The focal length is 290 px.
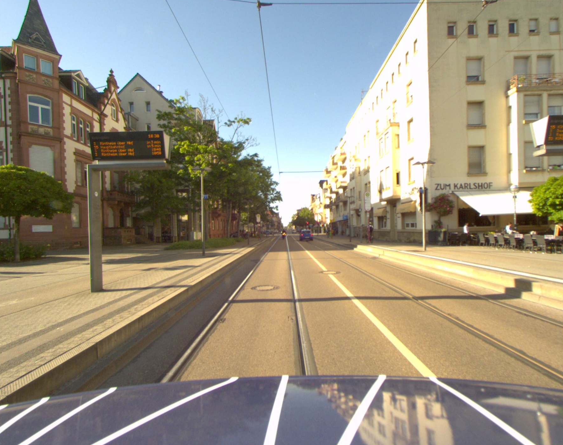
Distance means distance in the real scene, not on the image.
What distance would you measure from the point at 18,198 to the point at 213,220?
3310 centimetres

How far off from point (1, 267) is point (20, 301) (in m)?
11.3

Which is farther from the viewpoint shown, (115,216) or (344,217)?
(344,217)

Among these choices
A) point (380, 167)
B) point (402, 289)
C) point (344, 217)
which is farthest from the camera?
point (344, 217)

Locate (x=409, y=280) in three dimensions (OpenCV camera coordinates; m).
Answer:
(3.92, 1.79, 8.64)

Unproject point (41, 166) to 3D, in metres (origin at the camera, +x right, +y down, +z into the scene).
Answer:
(-18.40, -4.26, 22.50)

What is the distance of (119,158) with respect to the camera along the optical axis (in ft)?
20.4

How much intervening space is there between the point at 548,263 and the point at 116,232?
32.4 m

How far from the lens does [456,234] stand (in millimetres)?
19564

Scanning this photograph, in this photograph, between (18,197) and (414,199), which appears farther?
(414,199)

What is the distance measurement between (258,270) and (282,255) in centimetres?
601

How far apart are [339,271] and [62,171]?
25014mm

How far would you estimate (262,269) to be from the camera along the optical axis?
12.2m

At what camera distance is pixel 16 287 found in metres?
8.84

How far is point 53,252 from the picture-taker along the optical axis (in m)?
22.5

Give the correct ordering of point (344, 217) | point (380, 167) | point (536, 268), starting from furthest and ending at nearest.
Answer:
point (344, 217) → point (380, 167) → point (536, 268)

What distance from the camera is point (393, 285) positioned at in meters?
8.04

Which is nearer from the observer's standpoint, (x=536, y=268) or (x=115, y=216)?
(x=536, y=268)

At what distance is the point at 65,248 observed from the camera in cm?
2391

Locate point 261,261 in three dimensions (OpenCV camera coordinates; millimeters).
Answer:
(-1012, 2037, 14770)

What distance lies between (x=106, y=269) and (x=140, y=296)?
7.20 m

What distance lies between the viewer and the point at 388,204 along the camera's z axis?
3014 cm

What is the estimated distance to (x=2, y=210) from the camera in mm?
14637
